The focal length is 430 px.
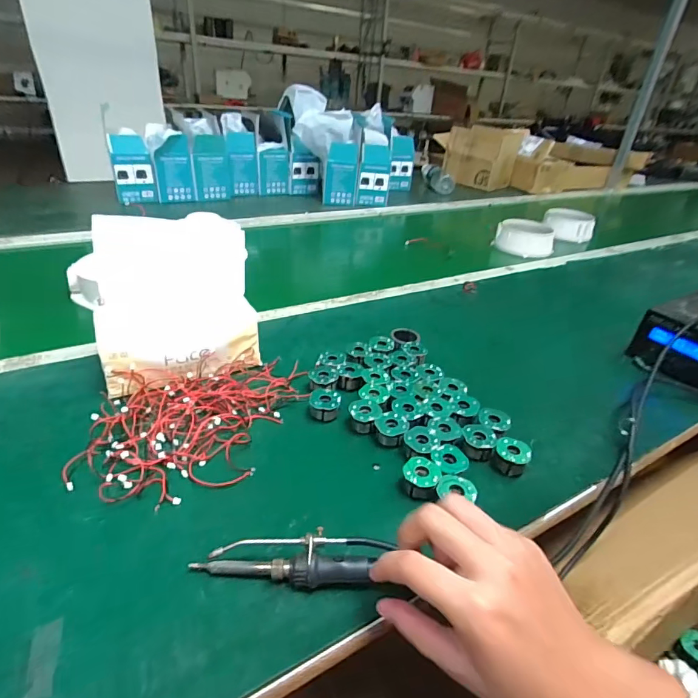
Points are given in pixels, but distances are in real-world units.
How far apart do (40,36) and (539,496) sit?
9.127 feet

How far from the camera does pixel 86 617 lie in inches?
10.56

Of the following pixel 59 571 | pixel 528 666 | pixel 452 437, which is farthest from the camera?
pixel 452 437

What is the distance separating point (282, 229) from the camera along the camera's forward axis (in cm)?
130.3

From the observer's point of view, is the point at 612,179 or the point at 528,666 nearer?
the point at 528,666

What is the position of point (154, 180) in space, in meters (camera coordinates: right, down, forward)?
(-0.472, -0.409, 1.032)

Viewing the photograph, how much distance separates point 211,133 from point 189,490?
96.6 cm

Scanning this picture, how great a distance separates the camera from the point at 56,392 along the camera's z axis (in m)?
0.44

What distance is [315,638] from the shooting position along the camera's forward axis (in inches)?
10.50

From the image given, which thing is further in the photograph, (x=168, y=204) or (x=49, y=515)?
(x=168, y=204)

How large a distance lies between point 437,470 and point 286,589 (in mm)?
152

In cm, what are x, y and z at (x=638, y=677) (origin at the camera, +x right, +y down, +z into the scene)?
(14.5, 16.4, 21.2)

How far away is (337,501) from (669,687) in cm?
22.8

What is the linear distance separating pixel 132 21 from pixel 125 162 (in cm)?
167.1

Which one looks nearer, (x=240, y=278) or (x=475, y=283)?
(x=240, y=278)

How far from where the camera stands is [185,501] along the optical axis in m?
0.34

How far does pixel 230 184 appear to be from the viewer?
1.14 m

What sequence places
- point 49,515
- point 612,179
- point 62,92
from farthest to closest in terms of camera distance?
1. point 62,92
2. point 612,179
3. point 49,515

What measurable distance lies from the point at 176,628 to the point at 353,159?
1.12 metres

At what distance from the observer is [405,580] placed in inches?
8.96

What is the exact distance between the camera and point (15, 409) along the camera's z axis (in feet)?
1.37

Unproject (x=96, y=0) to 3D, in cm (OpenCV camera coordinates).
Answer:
(-116.4, -160.5, 195.8)

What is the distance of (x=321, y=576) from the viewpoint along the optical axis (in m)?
0.28
